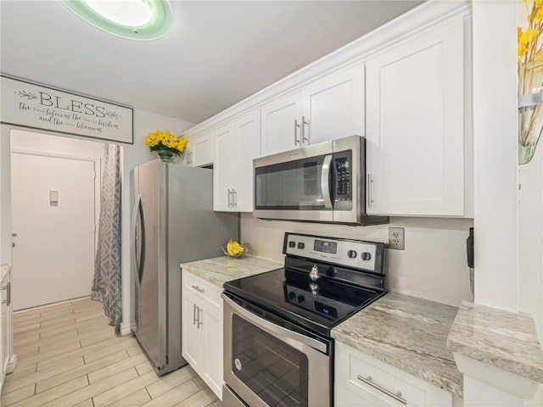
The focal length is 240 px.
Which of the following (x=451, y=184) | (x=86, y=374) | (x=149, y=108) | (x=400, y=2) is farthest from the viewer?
(x=149, y=108)

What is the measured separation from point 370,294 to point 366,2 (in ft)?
5.19

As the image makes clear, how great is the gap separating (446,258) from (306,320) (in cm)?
81

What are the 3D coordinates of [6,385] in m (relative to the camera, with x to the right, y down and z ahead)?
(-2.06, 1.42, 1.87)

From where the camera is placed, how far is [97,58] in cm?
176

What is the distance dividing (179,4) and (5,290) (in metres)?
2.41

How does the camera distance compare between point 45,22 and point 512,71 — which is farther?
point 45,22

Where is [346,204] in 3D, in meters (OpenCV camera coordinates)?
(0.38, 0.01, 1.22)

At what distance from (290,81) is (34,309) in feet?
14.0

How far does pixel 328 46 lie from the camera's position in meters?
1.64

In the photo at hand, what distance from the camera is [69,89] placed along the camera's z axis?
222cm

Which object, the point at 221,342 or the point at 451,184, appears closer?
the point at 451,184

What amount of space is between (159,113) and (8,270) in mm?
1985

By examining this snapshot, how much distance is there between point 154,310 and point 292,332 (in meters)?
1.49

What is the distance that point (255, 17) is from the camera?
4.50ft

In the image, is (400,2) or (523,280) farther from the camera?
(400,2)

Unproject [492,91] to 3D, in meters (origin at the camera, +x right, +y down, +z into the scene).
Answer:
(0.75, -0.38, 0.81)

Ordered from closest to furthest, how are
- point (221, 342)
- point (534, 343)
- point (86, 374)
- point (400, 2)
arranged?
point (534, 343), point (400, 2), point (221, 342), point (86, 374)

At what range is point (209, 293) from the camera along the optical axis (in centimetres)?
172

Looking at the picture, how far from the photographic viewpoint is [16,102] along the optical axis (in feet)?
6.60

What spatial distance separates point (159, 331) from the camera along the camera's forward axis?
1.99 metres

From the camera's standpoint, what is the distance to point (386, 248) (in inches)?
56.1

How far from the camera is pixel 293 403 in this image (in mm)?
1119
